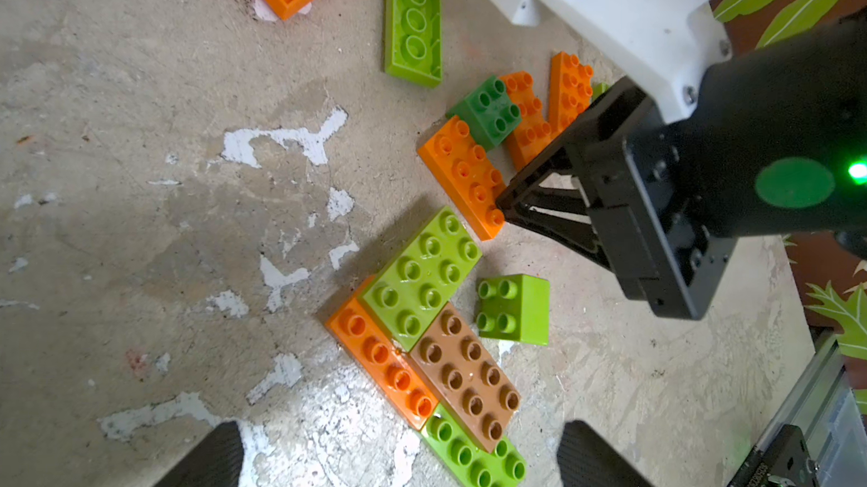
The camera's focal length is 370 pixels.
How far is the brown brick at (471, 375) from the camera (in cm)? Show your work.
Real size ≈ 3.3 cm
Edges: (441, 401), (492, 359)
Size in the image = √((492 - 441)² + (401 - 359)²) = 66 px
Distance = focal length · real size / size in the image = 370 · 3.3 / 66 = 18.5 cm
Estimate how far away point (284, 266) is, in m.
0.165
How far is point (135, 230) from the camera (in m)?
0.141
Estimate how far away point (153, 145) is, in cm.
14.8
